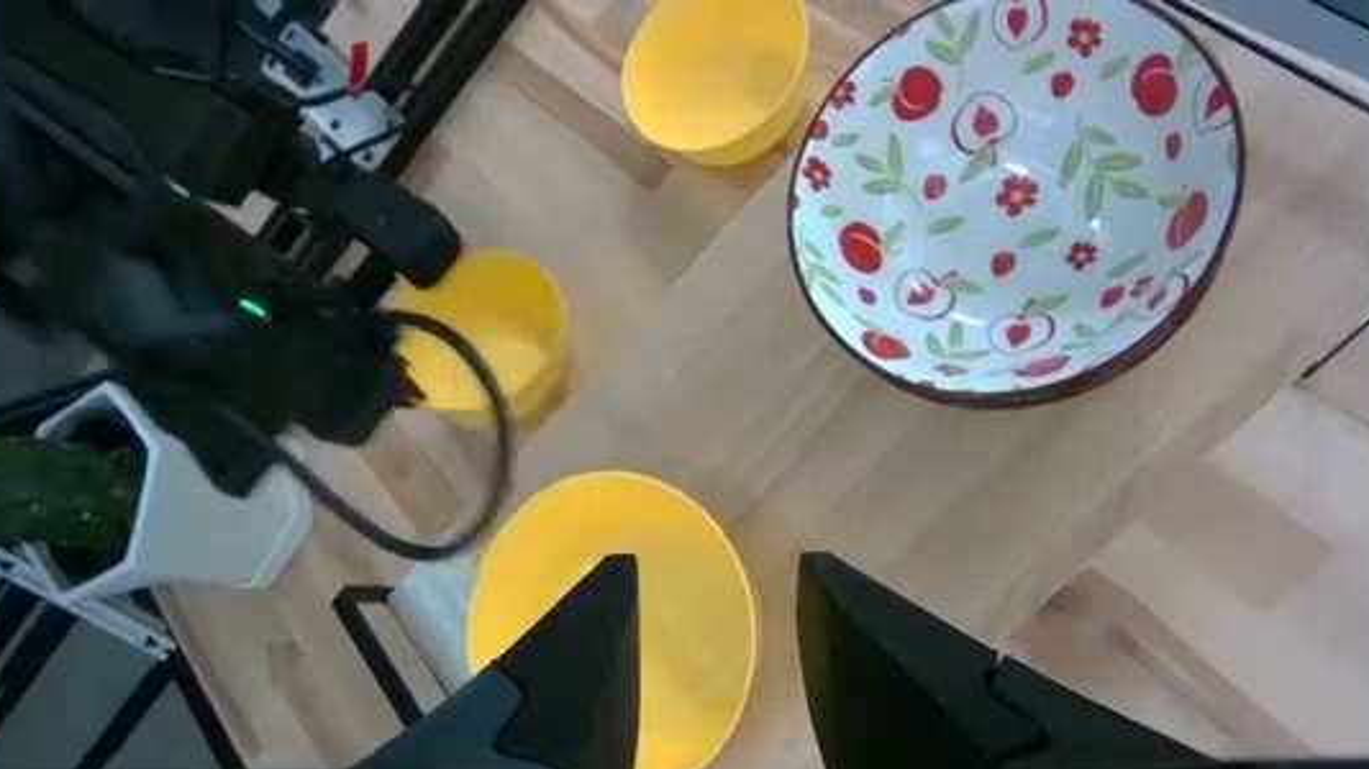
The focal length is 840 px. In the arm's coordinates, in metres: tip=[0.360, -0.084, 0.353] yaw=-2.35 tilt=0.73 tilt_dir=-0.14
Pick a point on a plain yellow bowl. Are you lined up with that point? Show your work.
Plain yellow bowl: at (606, 513)
Where the gripper would land if it went straight down: (1017, 625)
Offset right in the image ≈ -0.127 m
Offset up in the image ≈ 0.040 m
Image right, in the arm's axes = (cos(yaw), sin(yaw)) = (cos(-2.35), sin(-2.35)) = (-0.703, -0.711)
Image up, in the arm's axes = (-sin(yaw), cos(yaw)) = (0.711, -0.703)
Move = offset right * image right + offset up * image up = -0.127 * (-0.703, -0.711) + 0.040 * (0.711, -0.703) = (0.118, 0.062) m
New position = tip + move = (0.360, -0.084) + (0.118, 0.062) = (0.478, -0.022) m
Distance to move = sqrt(0.118^2 + 0.062^2) = 0.133 m
Lined up (within 0.02 m)? 0.133 >= 0.02, so no
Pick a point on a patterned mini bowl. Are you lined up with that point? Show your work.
Patterned mini bowl: at (1016, 170)
Where the gripper would land if it went straight down: (1017, 625)
Offset right in the image ≈ 0.029 m
Offset up in the image ≈ 0.144 m
Image right, in the arm's axes = (cos(yaw), sin(yaw)) = (cos(-2.35), sin(-2.35)) = (-0.703, -0.711)
Image up, in the arm's axes = (-sin(yaw), cos(yaw)) = (0.711, -0.703)
Move = offset right * image right + offset up * image up = 0.029 * (-0.703, -0.711) + 0.144 * (0.711, -0.703) = (0.082, -0.122) m
New position = tip + move = (0.360, -0.084) + (0.082, -0.122) = (0.442, -0.206) m
Distance to move = sqrt(0.082^2 + (-0.122)^2) = 0.147 m
Lined up (within 0.02 m)? 0.147 >= 0.02, so no
